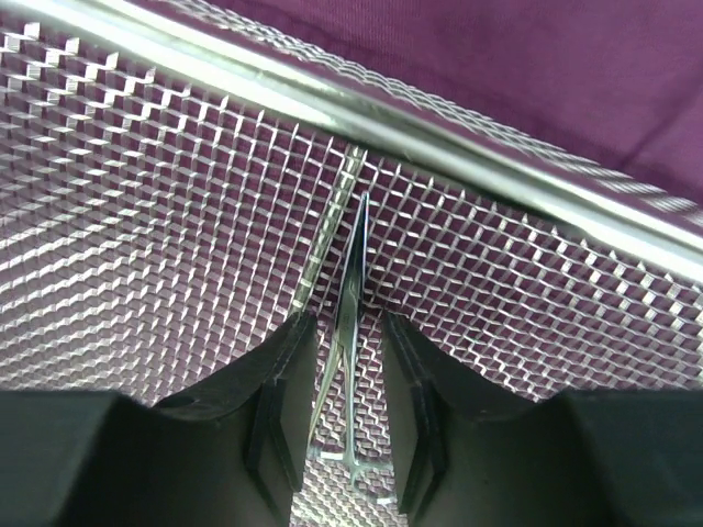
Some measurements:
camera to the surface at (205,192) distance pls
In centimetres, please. I'd say 13.2 centimetres.
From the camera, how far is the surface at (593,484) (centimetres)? The camera is 2.9 centimetres from the surface at (593,484).
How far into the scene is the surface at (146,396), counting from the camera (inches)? Its depth is about 7.4 inches.
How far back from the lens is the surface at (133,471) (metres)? That's 0.034 metres.
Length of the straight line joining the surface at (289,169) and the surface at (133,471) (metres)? I'd say 0.101 metres.
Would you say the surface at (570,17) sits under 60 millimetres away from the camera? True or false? False
